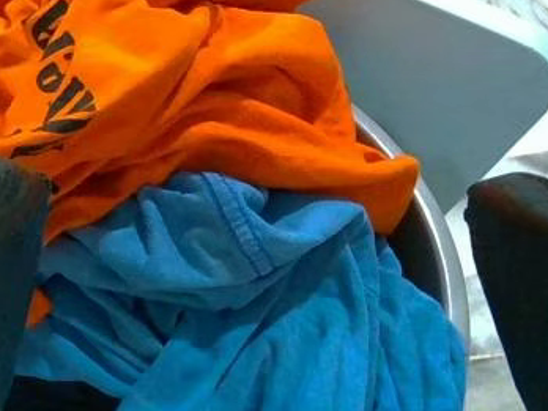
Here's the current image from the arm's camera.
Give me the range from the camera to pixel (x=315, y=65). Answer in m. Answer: 0.274 meters
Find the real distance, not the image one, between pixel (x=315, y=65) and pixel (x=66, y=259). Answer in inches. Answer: 5.1 inches
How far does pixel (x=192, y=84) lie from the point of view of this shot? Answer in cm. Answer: 23.1 centimeters
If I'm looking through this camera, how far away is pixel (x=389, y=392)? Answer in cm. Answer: 27.2 centimeters
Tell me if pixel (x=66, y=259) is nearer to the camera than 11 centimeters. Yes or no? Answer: No
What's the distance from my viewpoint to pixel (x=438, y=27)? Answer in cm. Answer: 37.8 centimeters
